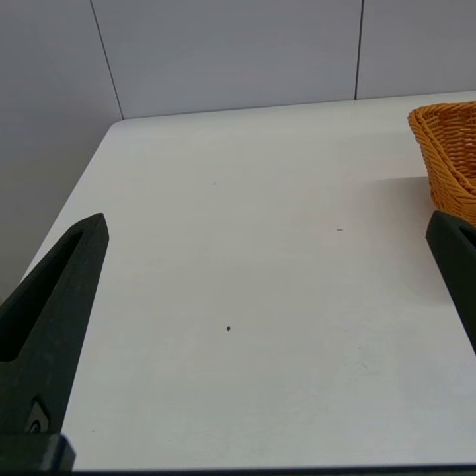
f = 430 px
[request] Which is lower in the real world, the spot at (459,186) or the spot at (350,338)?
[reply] the spot at (350,338)
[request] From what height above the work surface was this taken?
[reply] 29.3 cm
